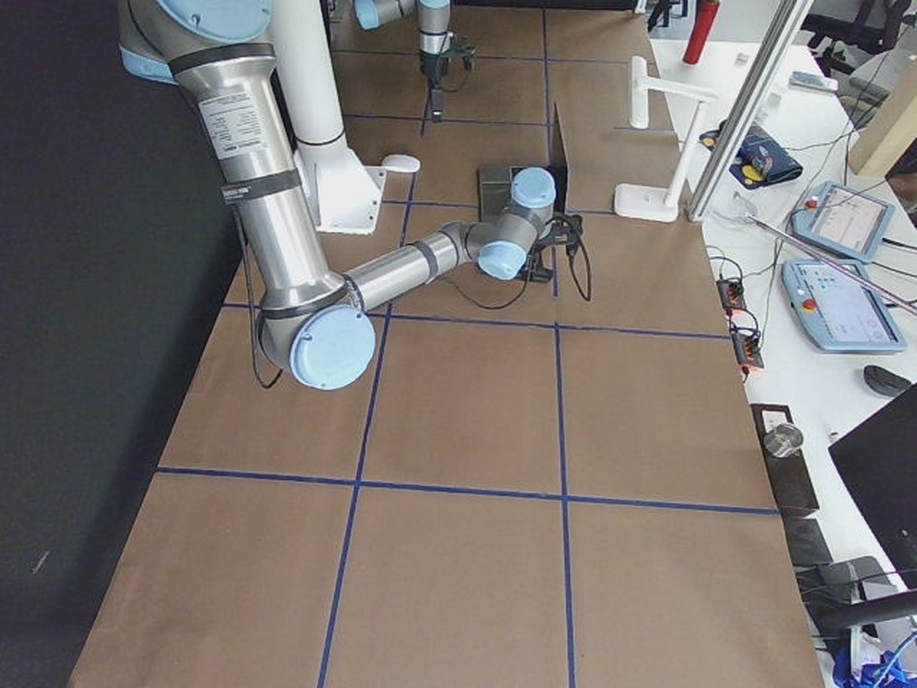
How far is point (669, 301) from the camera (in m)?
1.29
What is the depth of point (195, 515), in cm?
99.0
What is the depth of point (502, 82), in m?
1.85
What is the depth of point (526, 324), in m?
1.24
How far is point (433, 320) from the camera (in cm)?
125.2
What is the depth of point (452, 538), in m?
0.97
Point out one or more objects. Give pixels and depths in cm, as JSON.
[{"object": "grey laptop", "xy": [495, 184], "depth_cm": 150.9}, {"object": "white computer mouse", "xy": [397, 162], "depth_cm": 155.3}, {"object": "black mouse on desk", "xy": [884, 381], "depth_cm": 124.9}, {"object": "red cylinder bottle", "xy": [704, 23], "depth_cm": 201.0}, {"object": "aluminium frame post", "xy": [784, 23], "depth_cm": 102.3}, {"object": "metal reacher grabber stick", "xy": [741, 209], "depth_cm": 162.2}]
